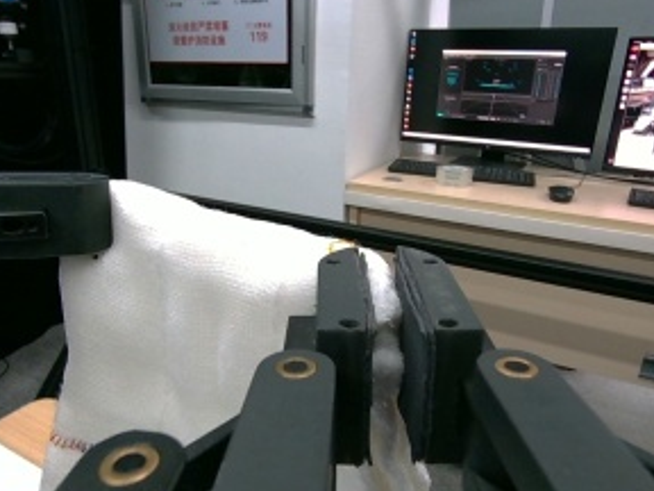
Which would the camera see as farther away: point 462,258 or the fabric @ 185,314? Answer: Point 462,258
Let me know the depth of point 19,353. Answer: Roughly 183.8 cm
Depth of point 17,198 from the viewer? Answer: Roughly 14.8 cm
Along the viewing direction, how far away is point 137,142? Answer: Roughly 171.1 cm
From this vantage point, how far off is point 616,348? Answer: Roughly 121.4 cm
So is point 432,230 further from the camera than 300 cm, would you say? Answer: Nope
